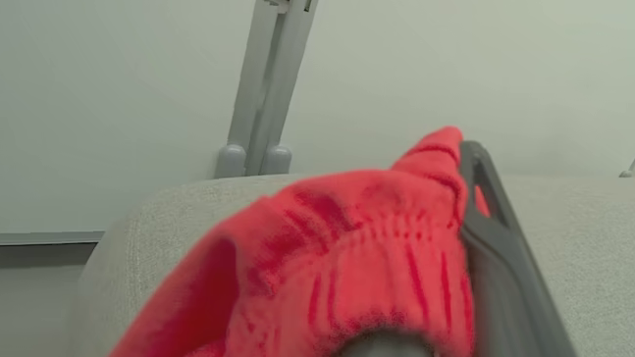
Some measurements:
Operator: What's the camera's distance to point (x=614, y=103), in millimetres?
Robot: 1013 millimetres.
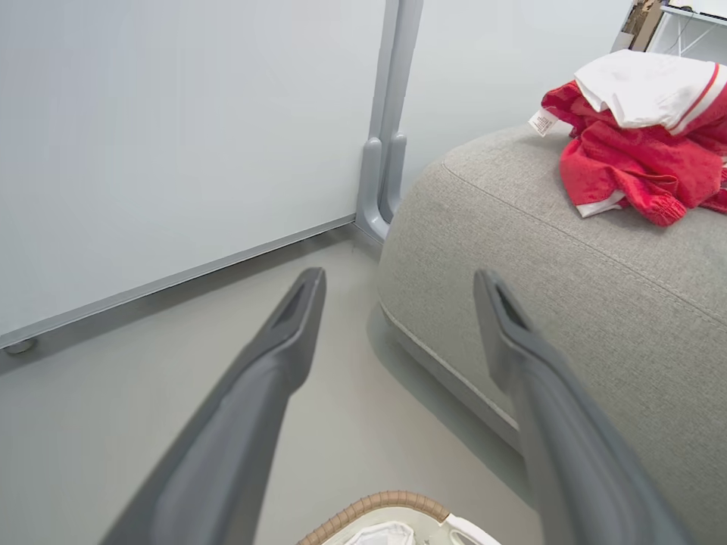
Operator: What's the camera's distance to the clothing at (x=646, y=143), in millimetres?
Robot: 297 millimetres.
